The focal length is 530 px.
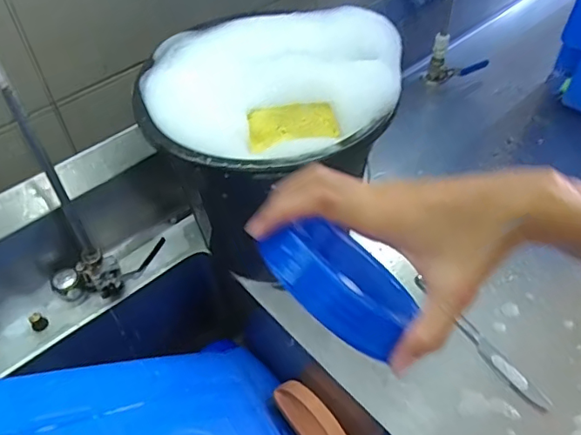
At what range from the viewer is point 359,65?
59.8cm

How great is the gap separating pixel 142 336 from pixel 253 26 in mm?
487

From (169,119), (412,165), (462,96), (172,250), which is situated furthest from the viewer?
(462,96)

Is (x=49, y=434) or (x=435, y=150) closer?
(x=49, y=434)

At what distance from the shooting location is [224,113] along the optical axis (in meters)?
0.598

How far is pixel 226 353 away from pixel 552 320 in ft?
1.435

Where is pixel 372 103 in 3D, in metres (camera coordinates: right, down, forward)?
(0.088, -0.122, 0.576)

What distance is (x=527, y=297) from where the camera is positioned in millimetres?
741

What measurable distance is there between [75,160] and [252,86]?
272 millimetres

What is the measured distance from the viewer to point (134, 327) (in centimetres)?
81.0

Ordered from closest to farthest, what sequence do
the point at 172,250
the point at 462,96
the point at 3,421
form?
the point at 3,421 < the point at 172,250 < the point at 462,96

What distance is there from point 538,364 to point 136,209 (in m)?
0.627

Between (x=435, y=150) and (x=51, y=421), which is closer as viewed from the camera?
(x=51, y=421)

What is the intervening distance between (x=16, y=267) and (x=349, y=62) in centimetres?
59.6

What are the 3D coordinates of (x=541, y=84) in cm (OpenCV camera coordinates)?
(46.4, -24.6, 100.5)

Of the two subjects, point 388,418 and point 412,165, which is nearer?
point 388,418

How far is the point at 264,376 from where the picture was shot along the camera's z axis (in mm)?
817

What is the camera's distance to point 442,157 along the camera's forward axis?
3.042 ft

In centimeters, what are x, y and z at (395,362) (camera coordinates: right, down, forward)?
(5.8, 8.1, 29.9)

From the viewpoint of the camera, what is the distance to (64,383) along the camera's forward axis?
47.7 cm

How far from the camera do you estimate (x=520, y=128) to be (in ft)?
3.128

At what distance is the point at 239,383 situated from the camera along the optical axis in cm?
65.0

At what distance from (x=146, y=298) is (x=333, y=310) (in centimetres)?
56.1
